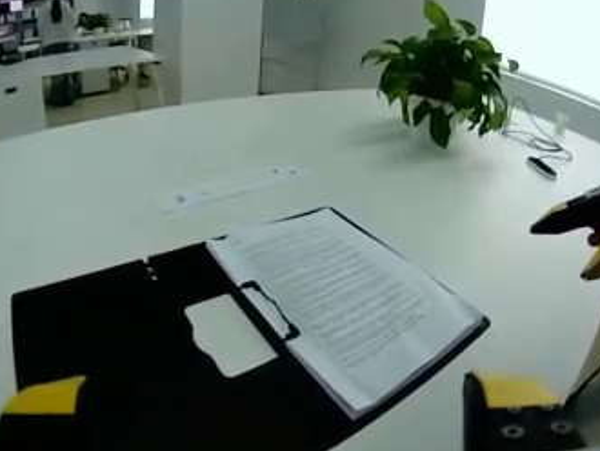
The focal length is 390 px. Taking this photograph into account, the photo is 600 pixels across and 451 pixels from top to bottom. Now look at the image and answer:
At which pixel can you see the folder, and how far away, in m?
(150, 373), 0.326 m

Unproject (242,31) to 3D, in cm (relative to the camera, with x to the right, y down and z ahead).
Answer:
(-45.6, -158.3, 283.4)

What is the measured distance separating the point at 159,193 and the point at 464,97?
2.255 feet

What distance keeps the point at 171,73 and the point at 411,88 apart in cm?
243.7

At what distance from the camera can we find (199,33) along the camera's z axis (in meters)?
2.60

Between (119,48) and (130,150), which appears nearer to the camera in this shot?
(130,150)

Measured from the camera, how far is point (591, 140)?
1.46 m

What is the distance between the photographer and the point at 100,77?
428.3cm

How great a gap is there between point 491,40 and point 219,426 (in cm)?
271.8

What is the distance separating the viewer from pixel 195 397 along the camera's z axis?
312mm

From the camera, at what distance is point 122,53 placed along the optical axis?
242.1 cm

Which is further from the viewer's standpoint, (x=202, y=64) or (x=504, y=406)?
(x=202, y=64)

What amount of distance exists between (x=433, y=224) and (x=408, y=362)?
1.058ft

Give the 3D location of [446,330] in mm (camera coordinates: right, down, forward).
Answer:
(160, 115, 387)

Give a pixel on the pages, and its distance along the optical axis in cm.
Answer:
(339, 299), 43.0 cm

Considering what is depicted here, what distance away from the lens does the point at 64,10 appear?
10.873 ft

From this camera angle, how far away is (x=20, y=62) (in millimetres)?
2272

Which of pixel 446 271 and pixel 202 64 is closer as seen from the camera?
pixel 446 271

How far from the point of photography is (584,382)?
32.9cm
